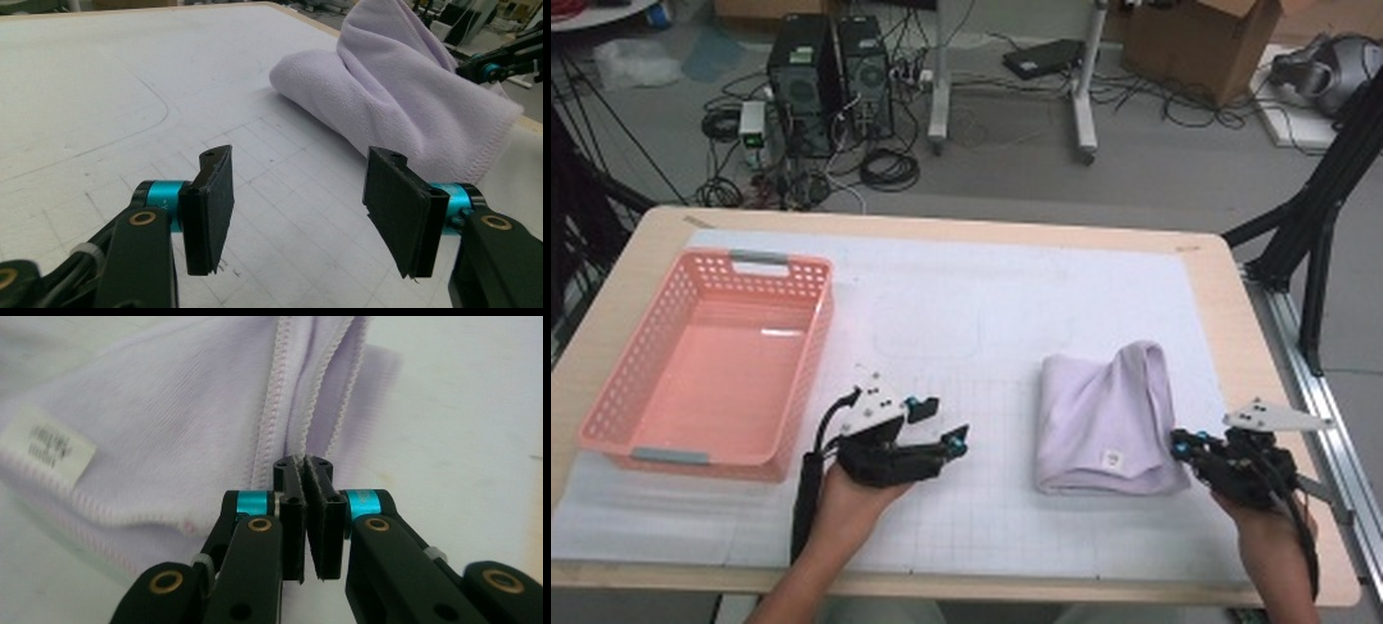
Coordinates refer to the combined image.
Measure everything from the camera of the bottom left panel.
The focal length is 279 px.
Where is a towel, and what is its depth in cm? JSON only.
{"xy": [159, 425], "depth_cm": 17.2}
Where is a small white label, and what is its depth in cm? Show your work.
Position in the image: (49, 444)
Edge pixels: (33, 466), (61, 423)
Size in pixels = √((61 - 33)² + (466 - 423)²) = 51 px
Real size ≈ 3.1 cm
Depth = focal length · real size / size in pixels = 279 · 3.1 / 51 = 17.0 cm
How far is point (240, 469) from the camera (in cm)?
15.6
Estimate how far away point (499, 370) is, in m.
0.199
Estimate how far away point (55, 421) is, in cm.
17.8
